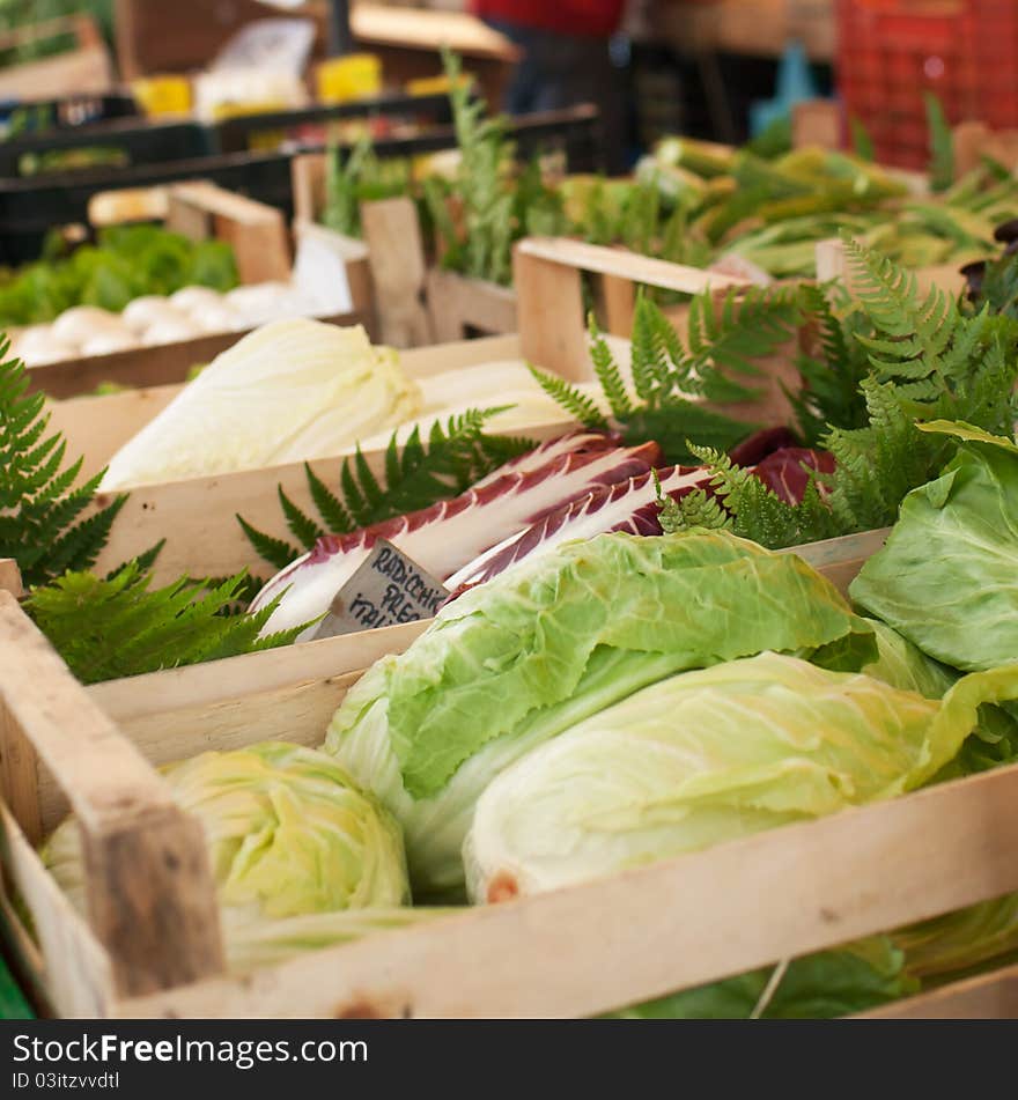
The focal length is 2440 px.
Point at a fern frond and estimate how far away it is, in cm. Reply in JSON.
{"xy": [399, 487], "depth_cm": 168.3}
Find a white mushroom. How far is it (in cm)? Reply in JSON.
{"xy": [85, 324], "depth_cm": 231.4}
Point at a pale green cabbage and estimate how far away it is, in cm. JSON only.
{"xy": [566, 665], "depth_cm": 130.6}
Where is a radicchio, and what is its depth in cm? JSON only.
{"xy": [456, 523], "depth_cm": 157.7}
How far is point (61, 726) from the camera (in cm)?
121.2
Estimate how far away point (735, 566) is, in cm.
132.5
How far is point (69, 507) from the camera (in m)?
1.61
